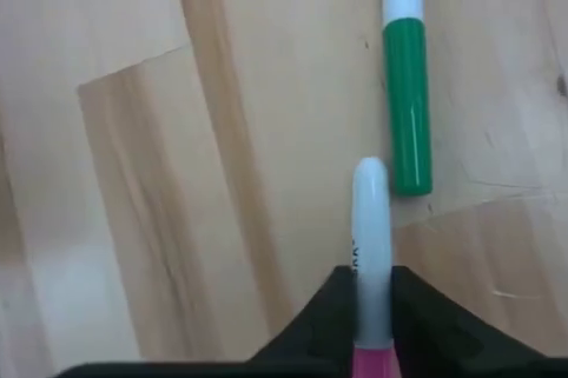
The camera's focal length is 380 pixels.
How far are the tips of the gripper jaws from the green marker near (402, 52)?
~6.0cm
